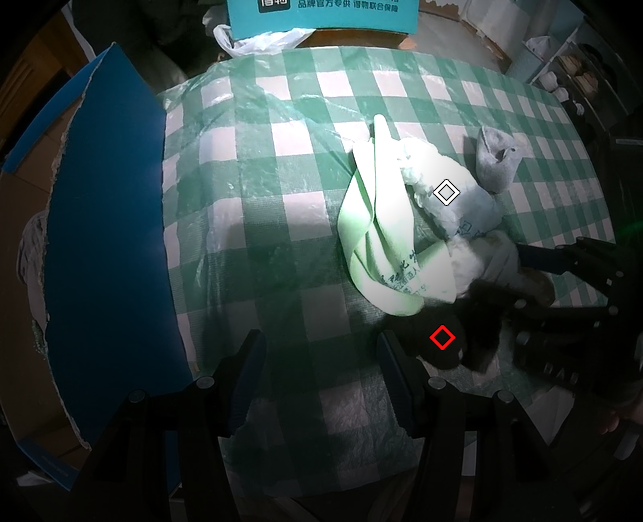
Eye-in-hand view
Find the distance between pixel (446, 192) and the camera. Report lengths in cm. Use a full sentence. Along the camera's viewing axis, pixel (446, 192) is 15.6 cm out.
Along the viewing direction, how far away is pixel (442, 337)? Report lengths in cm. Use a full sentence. Pixel (442, 337) is at a depth of 13.5 cm.
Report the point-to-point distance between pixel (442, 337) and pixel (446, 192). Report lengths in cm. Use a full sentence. The estimated distance from pixel (446, 192) to pixel (442, 337) is 10.1 cm.
